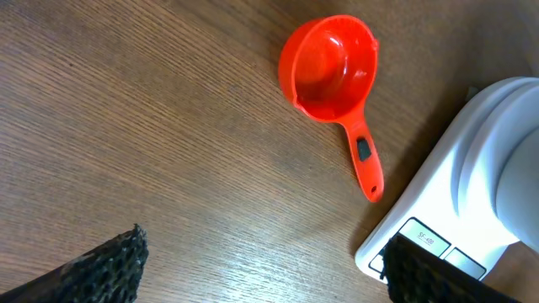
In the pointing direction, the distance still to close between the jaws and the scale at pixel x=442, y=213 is 110mm.
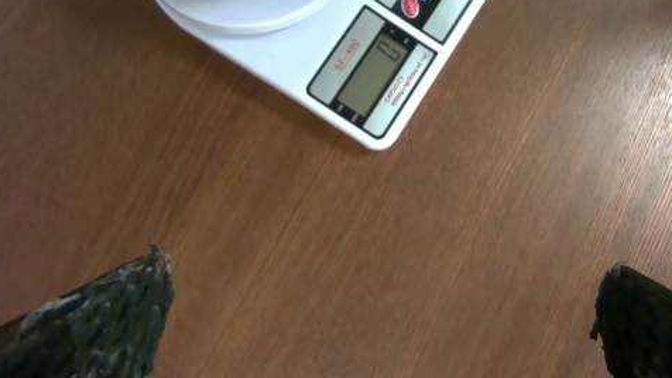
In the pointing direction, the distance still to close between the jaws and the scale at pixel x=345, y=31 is 212mm.
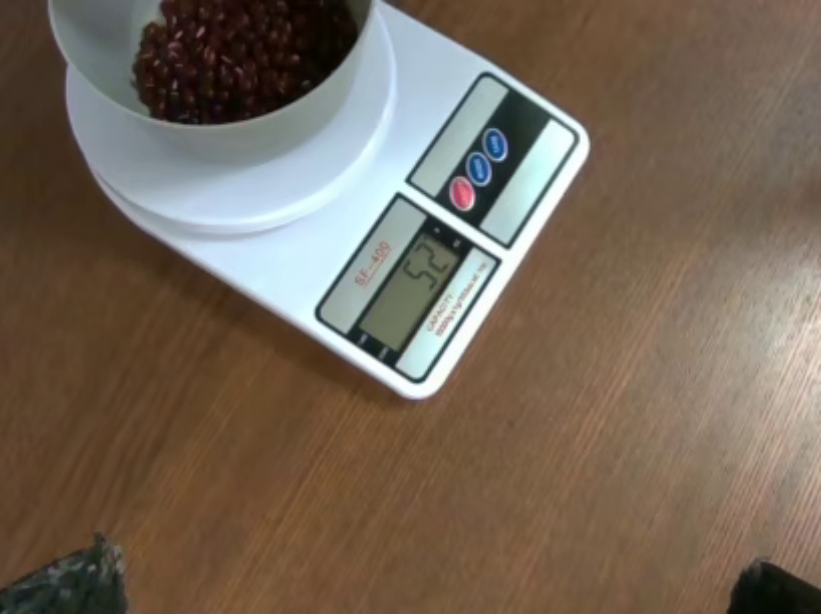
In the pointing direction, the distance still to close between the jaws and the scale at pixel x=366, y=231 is 211mm.
